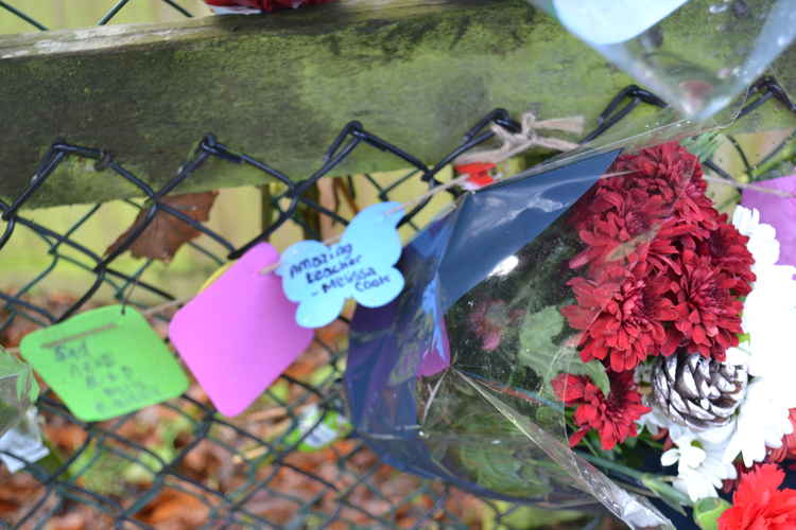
**Question:** Could you tell me the width of the pine cone near column 696, row 390 in centimetres? Just the number.
**Answer:** 4.1

**Question:** real length of the twine bow near column 525, row 139 in centimetres? Just the number.
**Answer:** 6.4

**Question:** I'm about to grab the green paper tag near column 105, row 363. How wide is it in centimetres? Just the number.
**Answer:** 5.9

**Question:** So how long's the handwritten text on blue card near column 345, row 267 in centimetres? Just the number.
**Answer:** 6.8

